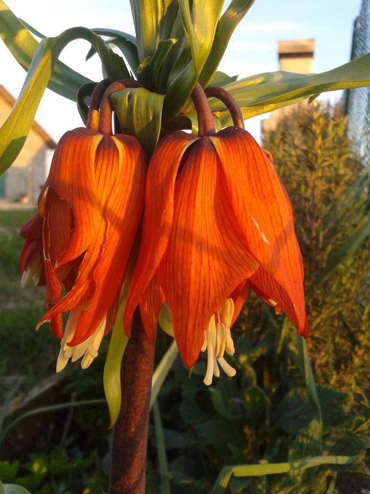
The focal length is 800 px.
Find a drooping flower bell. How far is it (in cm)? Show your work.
Position in the image: (216, 238)
Edges: (203, 94), (216, 375)
Apparent size = √((216 − 203)² + (375 − 94)²) = 281 px
True size ≈ 6.6 cm
Distance from the camera = focal length × true size / apparent size = 800 × 6.6 / 281 = 18.8 cm
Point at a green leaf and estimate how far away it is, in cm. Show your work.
Position in the image: (115, 362)
Edges: (109, 428), (124, 283)
Apparent size = √((124 − 109)² + (428 − 283)²) = 146 px
True size ≈ 3.6 cm
Distance from the camera = focal length × true size / apparent size = 800 × 3.6 / 146 = 19.7 cm
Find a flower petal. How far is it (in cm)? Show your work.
Position in the image: (201, 249)
Edges: (189, 365), (207, 137)
Apparent size = √((207 − 189)² + (365 − 137)²) = 229 px
True size ≈ 5.4 cm
Distance from the camera = focal length × true size / apparent size = 800 × 5.4 / 229 = 18.9 cm
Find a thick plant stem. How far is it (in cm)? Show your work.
Position in the image: (132, 415)
Edges: (126, 493), (137, 311)
Apparent size = √((137 − 126)² + (493 − 311)²) = 182 px
True size ≈ 4.9 cm
Distance from the camera = focal length × true size / apparent size = 800 × 4.9 / 182 = 21.5 cm
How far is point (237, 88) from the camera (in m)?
0.228
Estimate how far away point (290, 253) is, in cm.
19.0
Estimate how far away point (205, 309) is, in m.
0.184
